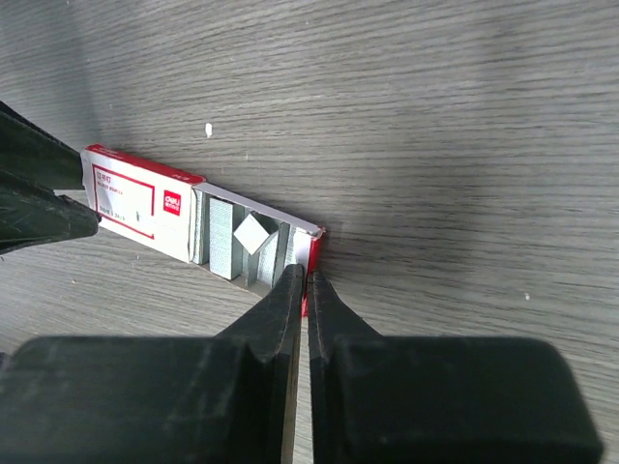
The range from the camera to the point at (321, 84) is 130 millimetres.
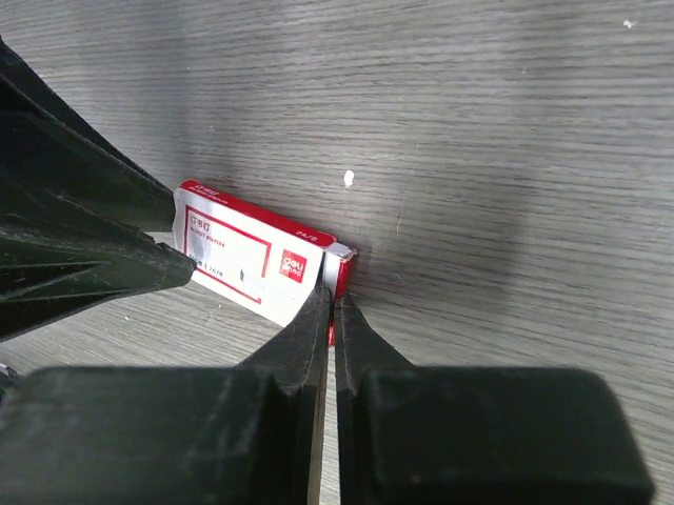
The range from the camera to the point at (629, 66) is 95 millimetres.
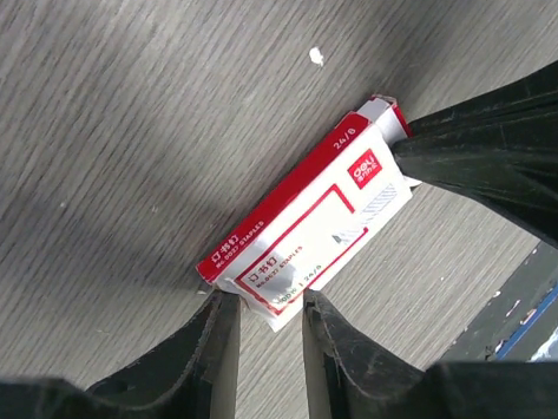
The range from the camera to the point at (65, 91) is 104 millimetres.
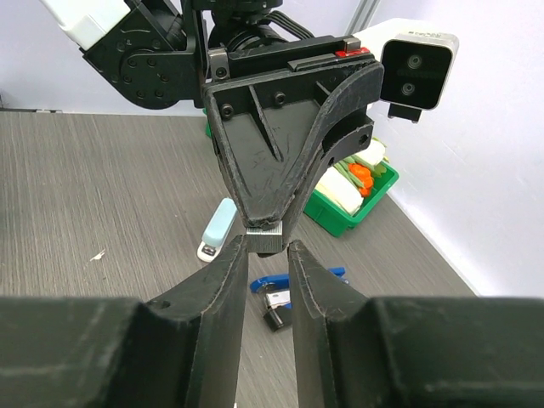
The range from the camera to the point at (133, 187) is 521 millimetres.
